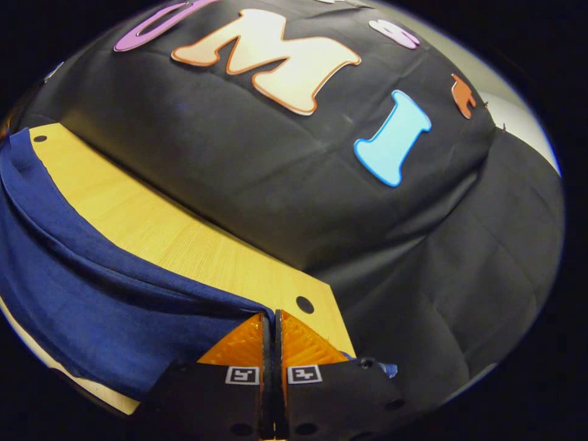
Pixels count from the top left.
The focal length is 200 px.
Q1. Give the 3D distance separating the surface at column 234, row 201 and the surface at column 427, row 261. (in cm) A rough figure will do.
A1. The estimated distance from the surface at column 427, row 261 to the surface at column 234, row 201 is 73 centimetres.

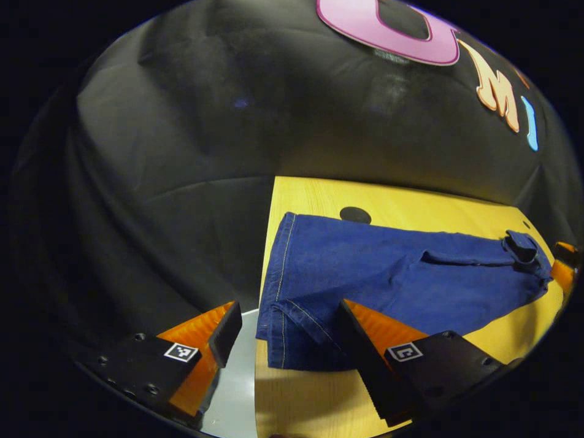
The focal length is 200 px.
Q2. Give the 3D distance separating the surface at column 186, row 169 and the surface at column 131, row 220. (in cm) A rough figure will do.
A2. The estimated distance from the surface at column 131, row 220 to the surface at column 186, row 169 is 20 centimetres.

